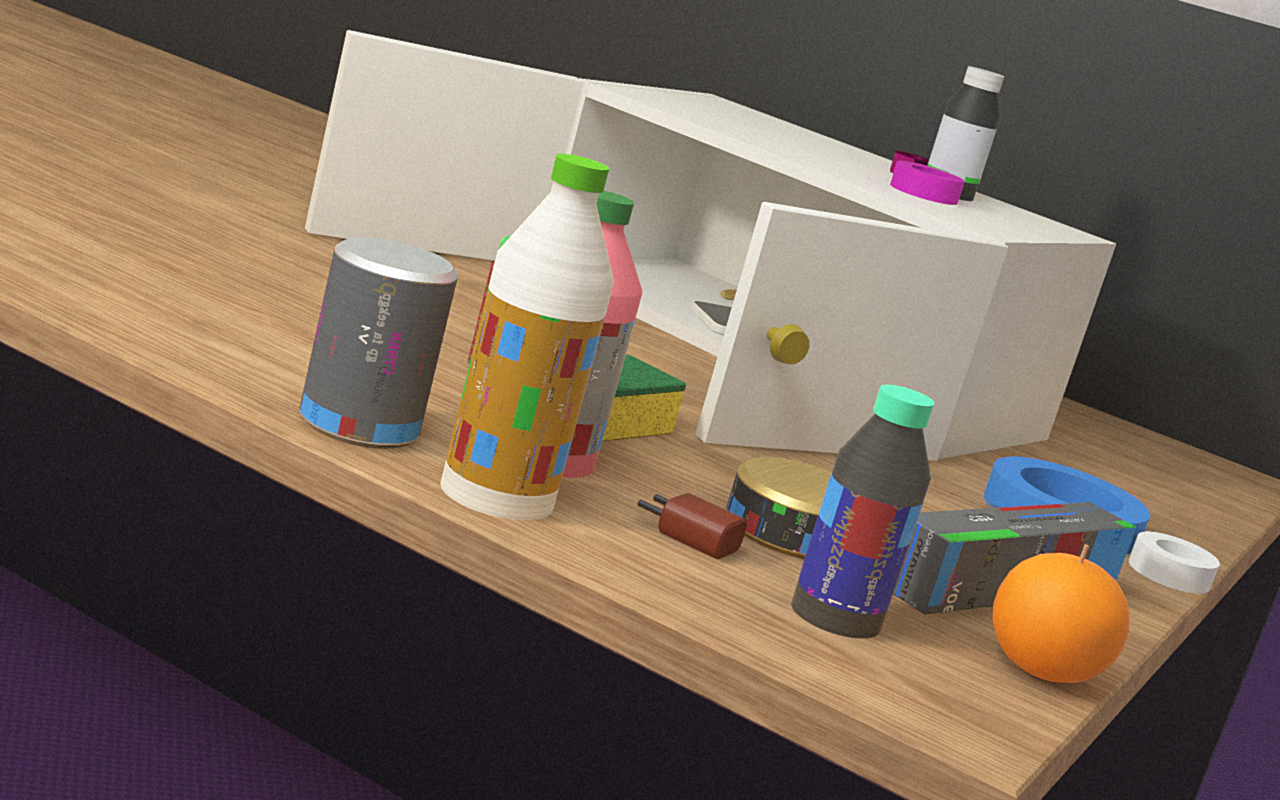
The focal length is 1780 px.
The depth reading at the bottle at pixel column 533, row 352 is 97.1 cm.
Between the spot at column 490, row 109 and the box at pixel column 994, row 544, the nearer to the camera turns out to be the box at pixel column 994, row 544.
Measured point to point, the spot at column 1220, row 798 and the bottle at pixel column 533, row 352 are 208.3 cm apart.
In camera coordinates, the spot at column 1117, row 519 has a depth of 114.6 cm.
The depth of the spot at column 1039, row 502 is 122.7 cm.
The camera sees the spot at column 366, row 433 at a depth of 104.1 cm.
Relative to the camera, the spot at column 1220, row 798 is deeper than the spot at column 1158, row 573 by 151.6 cm.
